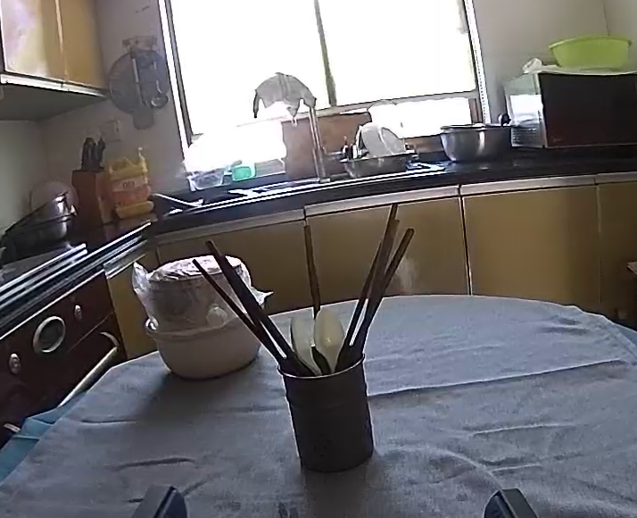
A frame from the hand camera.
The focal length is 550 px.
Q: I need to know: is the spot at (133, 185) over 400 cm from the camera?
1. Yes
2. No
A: 2
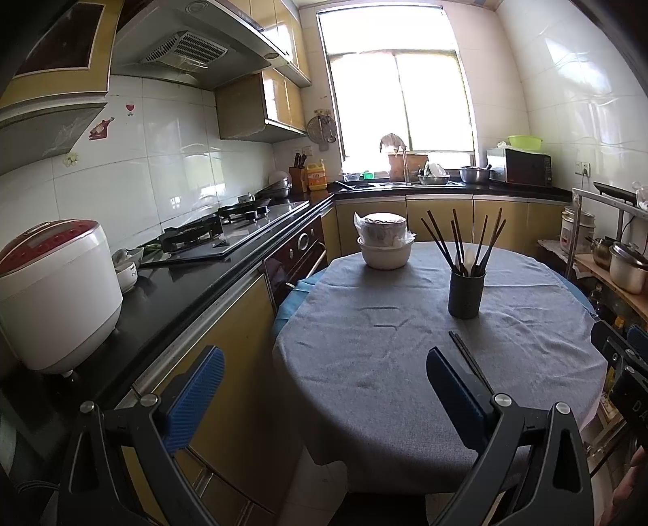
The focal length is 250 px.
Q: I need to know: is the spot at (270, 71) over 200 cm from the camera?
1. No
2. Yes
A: 1
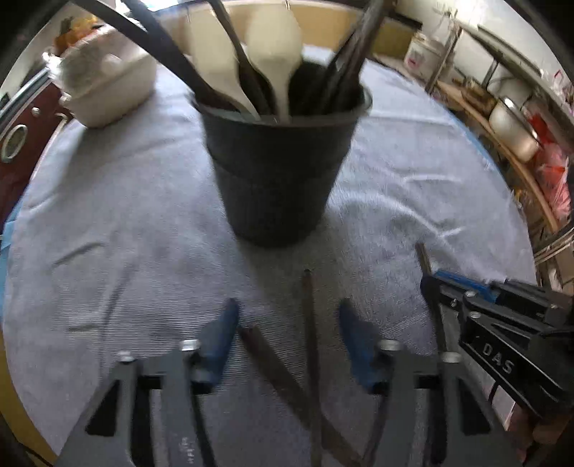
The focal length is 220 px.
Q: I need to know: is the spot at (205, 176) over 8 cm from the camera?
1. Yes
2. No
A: 1
